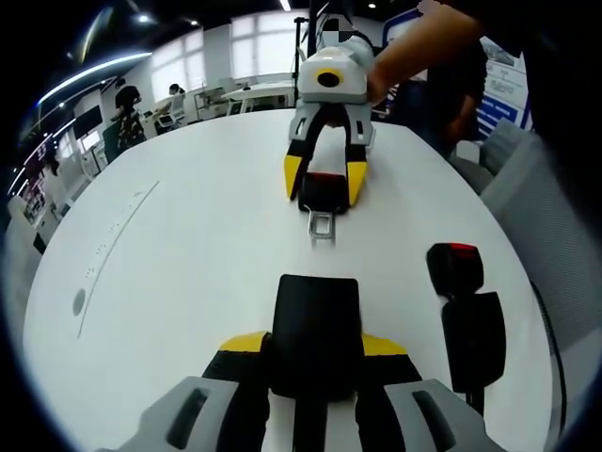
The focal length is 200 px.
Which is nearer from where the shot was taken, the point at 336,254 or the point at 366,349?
the point at 366,349

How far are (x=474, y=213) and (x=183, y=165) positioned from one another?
50.5 centimetres

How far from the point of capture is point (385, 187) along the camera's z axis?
241 millimetres

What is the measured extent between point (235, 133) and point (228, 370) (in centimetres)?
48.7

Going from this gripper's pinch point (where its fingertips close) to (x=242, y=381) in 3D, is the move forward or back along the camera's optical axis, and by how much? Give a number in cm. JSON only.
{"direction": "back", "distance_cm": 5.5}

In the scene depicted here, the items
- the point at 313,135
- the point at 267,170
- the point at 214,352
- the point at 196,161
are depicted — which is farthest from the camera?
the point at 196,161

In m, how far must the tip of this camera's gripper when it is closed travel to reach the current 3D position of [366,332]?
0.037

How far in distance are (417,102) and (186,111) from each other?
4.285 meters

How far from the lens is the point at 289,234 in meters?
0.186

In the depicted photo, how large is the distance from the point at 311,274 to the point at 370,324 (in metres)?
0.060

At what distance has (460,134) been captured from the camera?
0.603 metres

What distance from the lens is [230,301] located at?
5.55 inches

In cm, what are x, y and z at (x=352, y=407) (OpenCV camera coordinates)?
(2.6, 10.3, 9.2)

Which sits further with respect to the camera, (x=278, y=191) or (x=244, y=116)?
(x=244, y=116)

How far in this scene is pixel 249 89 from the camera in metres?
1.391

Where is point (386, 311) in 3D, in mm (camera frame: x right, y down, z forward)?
(56, 51, 136)

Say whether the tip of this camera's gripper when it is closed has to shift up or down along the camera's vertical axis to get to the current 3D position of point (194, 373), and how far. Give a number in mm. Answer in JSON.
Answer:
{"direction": "down", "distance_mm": 34}

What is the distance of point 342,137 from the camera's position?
36.6cm

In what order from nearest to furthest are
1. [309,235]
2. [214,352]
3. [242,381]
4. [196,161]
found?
1. [242,381]
2. [214,352]
3. [309,235]
4. [196,161]

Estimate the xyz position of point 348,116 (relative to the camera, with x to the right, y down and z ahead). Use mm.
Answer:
(43, -146, 194)

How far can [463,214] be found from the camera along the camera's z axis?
21.5 centimetres

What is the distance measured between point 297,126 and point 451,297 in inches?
9.21

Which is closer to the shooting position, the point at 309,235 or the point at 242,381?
the point at 242,381

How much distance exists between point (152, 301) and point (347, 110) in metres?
0.287

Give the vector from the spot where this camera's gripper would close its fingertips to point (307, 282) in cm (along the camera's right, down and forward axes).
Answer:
(-0.6, -3.5, 0.0)

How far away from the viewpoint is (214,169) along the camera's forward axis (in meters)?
0.279

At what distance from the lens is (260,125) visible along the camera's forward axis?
1.423 feet
